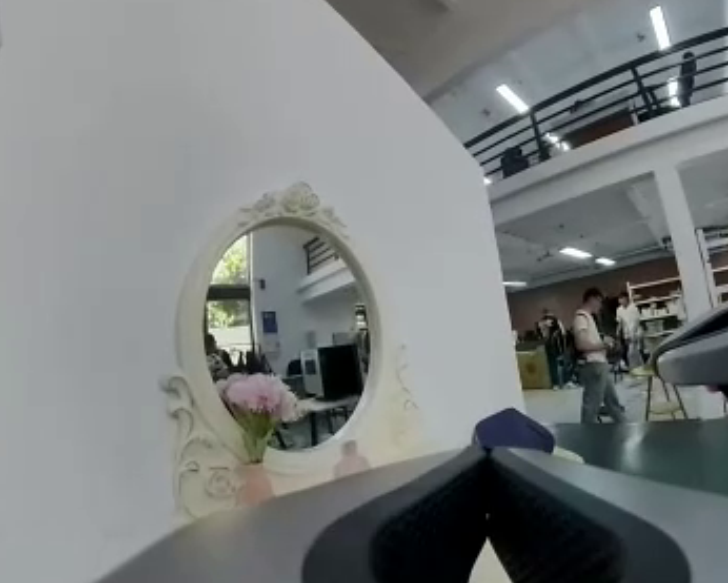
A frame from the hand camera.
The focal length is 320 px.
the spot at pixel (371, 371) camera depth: 92.1 cm.
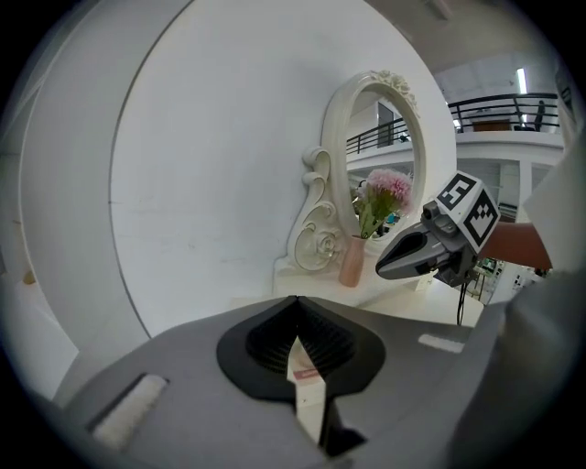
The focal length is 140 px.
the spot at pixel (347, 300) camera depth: 28.5 cm.
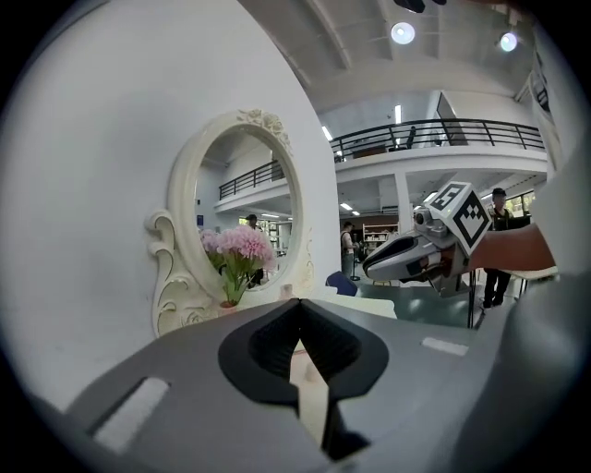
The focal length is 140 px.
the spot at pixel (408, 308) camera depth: 163.2 cm.
